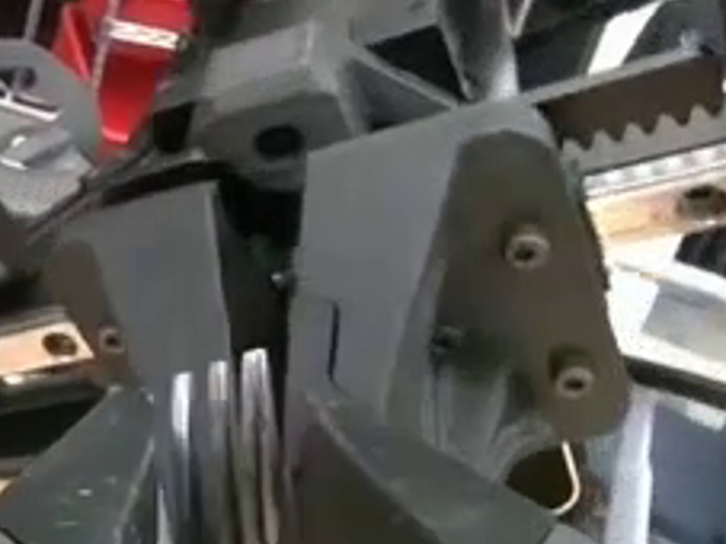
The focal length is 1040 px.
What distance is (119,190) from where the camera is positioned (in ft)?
0.544

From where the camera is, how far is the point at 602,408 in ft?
0.520

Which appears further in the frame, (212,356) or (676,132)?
(676,132)

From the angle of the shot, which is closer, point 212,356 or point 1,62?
point 212,356

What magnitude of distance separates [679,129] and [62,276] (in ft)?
0.292

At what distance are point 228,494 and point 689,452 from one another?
174.4 centimetres

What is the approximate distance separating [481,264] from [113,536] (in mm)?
82

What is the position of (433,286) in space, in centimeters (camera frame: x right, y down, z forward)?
(0.8, 0.2, 12.9)

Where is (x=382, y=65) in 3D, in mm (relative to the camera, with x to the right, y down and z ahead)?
(2, -31, 161)

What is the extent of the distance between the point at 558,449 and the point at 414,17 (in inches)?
2.85

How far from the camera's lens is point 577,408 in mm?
158

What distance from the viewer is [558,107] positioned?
15.6cm

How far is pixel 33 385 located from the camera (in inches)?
7.76

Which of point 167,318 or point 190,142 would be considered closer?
point 167,318

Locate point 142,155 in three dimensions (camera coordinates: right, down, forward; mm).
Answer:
(-36, -19, 167)

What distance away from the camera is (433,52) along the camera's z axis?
16.5 centimetres

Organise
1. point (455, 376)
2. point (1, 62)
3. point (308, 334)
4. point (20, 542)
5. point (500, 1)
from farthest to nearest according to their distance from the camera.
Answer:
point (1, 62), point (500, 1), point (455, 376), point (308, 334), point (20, 542)

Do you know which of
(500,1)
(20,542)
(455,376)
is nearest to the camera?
(20,542)

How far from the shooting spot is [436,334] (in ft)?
0.484

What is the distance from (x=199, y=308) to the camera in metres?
0.134

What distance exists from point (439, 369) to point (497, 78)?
58 millimetres

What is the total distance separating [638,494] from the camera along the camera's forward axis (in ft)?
5.364

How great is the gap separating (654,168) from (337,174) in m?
0.047
